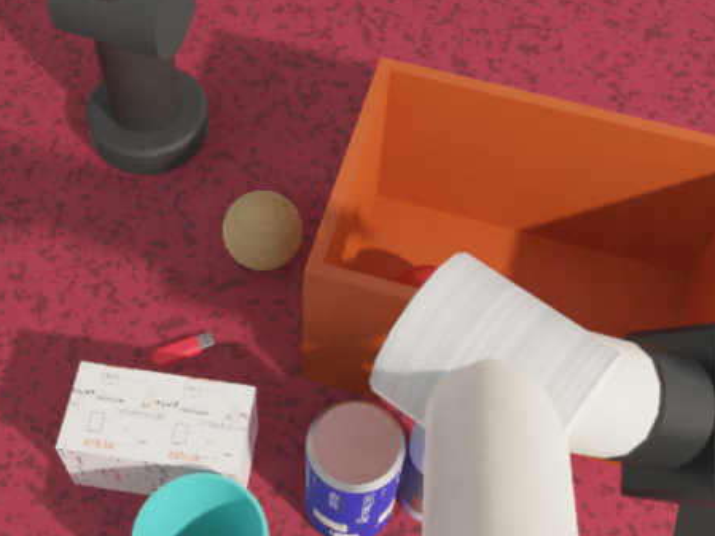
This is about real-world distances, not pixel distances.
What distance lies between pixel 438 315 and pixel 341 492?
1.061 ft

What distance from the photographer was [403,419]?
2.789 ft

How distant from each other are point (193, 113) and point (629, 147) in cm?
38.2

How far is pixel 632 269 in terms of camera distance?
0.93 metres

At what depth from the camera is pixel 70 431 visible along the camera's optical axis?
75.0 cm

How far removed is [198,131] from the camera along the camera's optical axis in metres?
0.95

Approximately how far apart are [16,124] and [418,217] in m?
0.38

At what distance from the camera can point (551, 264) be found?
0.93 metres

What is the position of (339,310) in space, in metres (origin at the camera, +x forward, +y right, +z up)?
(0.751, -0.012, -0.030)

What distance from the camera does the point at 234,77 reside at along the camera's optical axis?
1.02m

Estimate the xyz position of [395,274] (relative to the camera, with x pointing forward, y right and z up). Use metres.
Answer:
(0.915, 0.032, -0.005)

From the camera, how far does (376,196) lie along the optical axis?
3.135 ft

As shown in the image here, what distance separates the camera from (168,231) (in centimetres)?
93.0

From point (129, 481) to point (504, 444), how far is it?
48.6 centimetres
